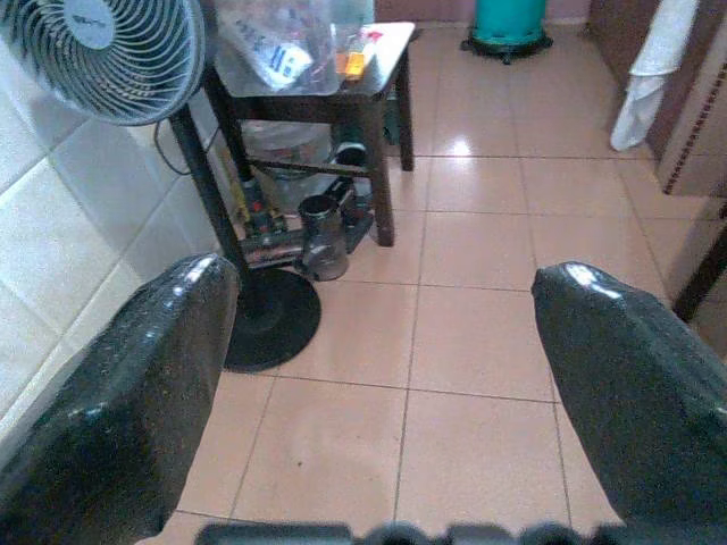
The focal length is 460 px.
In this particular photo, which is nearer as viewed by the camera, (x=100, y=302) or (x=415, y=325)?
(x=100, y=302)

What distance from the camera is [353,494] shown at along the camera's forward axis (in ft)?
2.611

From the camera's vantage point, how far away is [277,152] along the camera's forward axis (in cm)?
109.2

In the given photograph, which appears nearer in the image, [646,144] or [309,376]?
[309,376]

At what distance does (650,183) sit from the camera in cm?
121.4

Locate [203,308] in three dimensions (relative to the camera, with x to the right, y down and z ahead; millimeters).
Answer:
(-28, 7, 82)

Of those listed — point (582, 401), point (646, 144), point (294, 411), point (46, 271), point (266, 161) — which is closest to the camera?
point (582, 401)

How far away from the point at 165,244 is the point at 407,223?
589 millimetres

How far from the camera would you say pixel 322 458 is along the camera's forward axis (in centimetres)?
84.0

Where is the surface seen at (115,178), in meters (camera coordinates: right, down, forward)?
(-0.453, -0.159, 0.839)

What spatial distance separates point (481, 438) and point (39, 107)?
2.958ft

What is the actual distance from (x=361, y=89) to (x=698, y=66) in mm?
801

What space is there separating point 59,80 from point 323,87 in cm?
44.8

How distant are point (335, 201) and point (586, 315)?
3.145 feet

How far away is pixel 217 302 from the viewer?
0.289 ft

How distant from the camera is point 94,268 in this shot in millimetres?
801

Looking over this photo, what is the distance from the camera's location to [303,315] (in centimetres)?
102.5

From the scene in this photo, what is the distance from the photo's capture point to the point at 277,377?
0.953 metres

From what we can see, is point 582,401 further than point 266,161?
No

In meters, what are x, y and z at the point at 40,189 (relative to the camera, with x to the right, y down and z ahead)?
(-0.491, -0.117, 0.698)

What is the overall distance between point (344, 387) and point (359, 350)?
0.088 metres

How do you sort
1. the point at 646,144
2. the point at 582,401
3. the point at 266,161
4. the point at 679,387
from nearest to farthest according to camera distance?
the point at 679,387 < the point at 582,401 < the point at 266,161 < the point at 646,144

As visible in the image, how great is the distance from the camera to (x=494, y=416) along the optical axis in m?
0.857
